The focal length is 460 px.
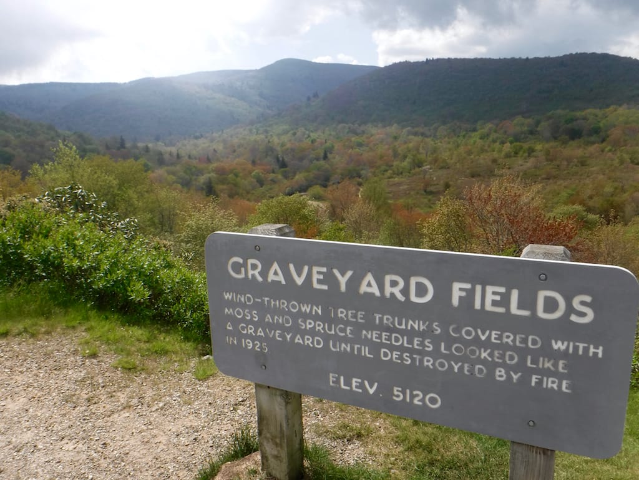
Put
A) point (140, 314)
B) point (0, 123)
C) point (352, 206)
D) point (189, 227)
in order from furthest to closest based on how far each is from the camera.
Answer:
point (0, 123) > point (352, 206) > point (189, 227) > point (140, 314)

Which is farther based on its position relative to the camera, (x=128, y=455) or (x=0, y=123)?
(x=0, y=123)

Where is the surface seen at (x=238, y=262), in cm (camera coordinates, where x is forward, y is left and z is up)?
(254, 44, -12)

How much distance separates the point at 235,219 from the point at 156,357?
108 ft

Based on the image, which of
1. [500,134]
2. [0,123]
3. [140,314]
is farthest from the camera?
[500,134]

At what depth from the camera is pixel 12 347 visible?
16.9 ft

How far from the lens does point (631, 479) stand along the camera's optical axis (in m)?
3.32

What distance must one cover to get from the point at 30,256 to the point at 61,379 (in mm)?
2489

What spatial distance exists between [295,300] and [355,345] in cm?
38

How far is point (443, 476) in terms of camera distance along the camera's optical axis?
3.19m

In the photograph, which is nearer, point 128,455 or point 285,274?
point 285,274

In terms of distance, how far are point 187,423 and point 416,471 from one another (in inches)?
78.9

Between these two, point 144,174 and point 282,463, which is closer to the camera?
point 282,463

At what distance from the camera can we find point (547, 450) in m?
1.99

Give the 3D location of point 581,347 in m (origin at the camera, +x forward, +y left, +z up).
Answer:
(1.76, -1.00, -0.41)

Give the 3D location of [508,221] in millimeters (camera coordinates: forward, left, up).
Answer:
(22891, -9345, 908)

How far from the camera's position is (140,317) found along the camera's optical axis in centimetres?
596

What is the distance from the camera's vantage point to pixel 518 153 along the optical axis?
6062 centimetres

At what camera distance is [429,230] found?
86.8ft

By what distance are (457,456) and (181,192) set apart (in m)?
51.0

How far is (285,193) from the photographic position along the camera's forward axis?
2414 inches

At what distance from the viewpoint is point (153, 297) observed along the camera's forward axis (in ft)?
20.9

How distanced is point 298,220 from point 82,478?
30.4 metres
